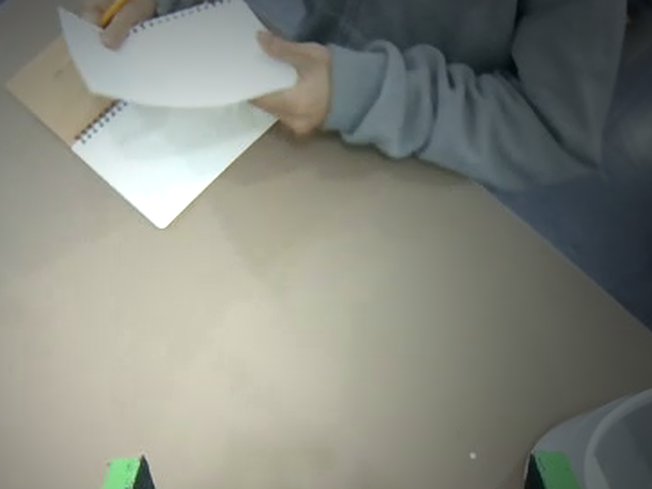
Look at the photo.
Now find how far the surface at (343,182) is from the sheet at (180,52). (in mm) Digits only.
199
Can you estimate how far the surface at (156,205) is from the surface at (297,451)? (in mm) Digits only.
265
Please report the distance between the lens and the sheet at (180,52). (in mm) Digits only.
573
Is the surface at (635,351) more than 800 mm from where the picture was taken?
No.
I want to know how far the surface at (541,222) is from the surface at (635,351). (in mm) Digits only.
1100
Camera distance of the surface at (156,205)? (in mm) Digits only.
614
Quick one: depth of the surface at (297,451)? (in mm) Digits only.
533
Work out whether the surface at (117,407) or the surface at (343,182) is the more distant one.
surface at (343,182)
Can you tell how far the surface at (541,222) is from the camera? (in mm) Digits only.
1633
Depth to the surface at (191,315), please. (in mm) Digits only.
576
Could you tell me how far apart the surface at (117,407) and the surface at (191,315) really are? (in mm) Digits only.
105
